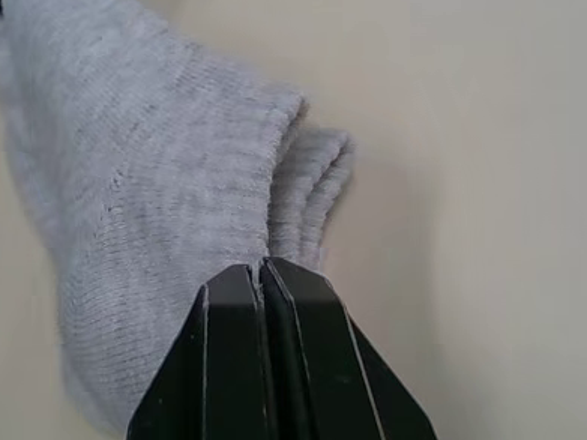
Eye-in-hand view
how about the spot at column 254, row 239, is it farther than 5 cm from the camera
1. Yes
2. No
1. Yes
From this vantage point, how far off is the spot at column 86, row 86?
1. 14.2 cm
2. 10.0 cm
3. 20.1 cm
1. 14.2 cm
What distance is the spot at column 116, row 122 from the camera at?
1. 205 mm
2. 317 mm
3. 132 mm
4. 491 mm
3. 132 mm
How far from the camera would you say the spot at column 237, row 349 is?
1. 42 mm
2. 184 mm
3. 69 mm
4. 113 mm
3. 69 mm
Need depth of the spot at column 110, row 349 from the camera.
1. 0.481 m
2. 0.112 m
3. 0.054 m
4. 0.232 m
2. 0.112 m
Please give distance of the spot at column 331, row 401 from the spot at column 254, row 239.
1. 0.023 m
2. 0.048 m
2. 0.048 m
